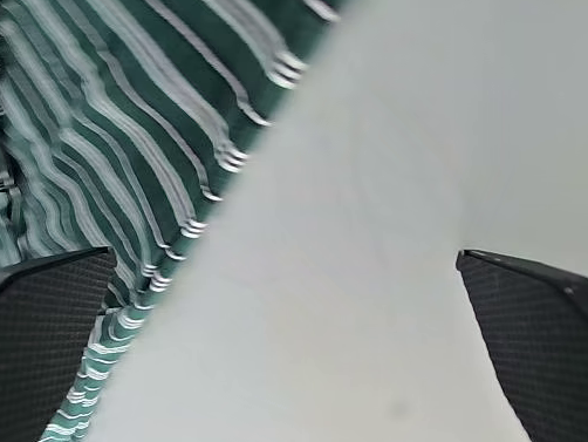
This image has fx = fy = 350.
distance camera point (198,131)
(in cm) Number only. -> 14.4
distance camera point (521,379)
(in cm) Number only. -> 7.3
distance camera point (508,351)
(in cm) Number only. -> 7.7
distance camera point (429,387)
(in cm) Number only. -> 10.8
